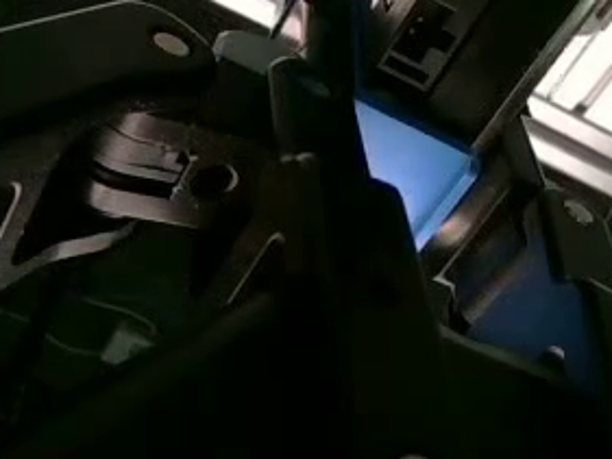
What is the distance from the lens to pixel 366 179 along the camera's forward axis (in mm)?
98

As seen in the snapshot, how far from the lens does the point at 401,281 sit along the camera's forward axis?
0.086 meters

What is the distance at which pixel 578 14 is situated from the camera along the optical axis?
11.8 centimetres

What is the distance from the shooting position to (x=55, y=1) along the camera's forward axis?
1310 mm

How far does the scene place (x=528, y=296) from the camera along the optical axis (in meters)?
0.113

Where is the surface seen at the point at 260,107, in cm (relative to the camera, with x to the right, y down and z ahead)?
(-0.6, -1.6, 11.4)

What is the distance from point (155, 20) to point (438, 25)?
1.60 inches

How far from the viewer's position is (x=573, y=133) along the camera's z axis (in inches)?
19.60

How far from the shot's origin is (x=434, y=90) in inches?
4.93

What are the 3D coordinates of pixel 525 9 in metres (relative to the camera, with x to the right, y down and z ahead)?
(0.031, -0.031, 0.119)

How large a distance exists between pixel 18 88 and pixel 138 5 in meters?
0.027

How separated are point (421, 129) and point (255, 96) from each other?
0.082ft

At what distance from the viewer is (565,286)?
10.5 centimetres

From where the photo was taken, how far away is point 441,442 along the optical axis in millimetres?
71

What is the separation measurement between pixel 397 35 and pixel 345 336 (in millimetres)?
61

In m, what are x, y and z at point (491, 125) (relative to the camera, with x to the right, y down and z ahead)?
(0.028, -0.016, 0.126)

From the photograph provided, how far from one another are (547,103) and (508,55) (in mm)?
384
